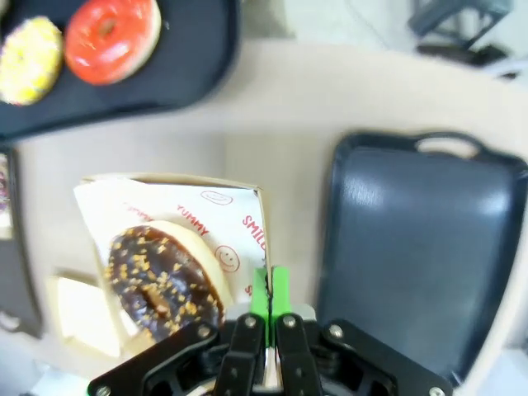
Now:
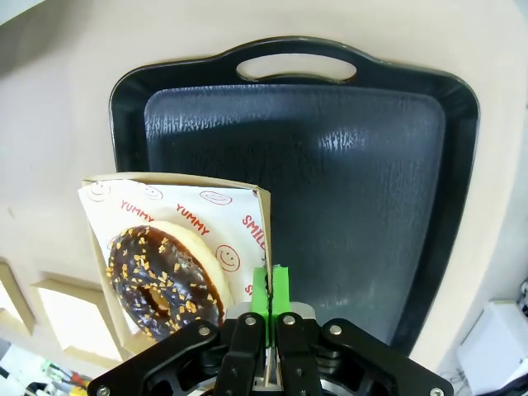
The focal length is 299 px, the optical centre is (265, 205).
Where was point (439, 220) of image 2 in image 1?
[505, 244]
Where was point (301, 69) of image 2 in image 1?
[443, 147]
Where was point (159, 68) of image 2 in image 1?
[370, 133]
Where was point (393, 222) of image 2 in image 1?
[481, 246]
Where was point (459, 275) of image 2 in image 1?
[512, 286]
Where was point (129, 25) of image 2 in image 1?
[333, 93]
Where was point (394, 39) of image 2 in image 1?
[487, 132]
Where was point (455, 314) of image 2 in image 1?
[508, 318]
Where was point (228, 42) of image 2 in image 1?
[403, 123]
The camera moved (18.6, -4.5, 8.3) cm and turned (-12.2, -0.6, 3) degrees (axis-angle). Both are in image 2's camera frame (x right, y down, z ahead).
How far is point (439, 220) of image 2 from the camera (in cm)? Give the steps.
Match in image 1: (505, 244)
Lens distortion: too large to triangulate
Depth ≈ 23.5 cm
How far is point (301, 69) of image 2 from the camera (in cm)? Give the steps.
Match in image 1: (443, 147)
Lens distortion: too large to triangulate
Depth ≈ 20.4 cm
